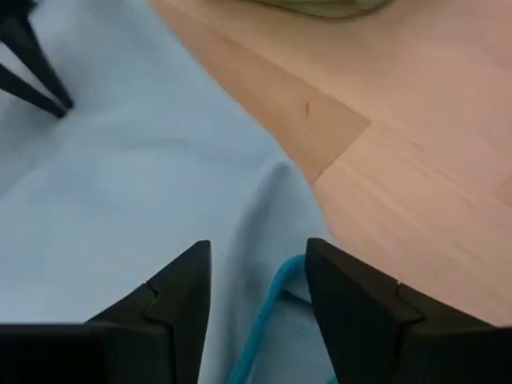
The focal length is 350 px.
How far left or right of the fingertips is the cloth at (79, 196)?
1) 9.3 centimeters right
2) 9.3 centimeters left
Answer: 2
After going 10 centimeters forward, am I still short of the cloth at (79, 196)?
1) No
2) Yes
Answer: 1
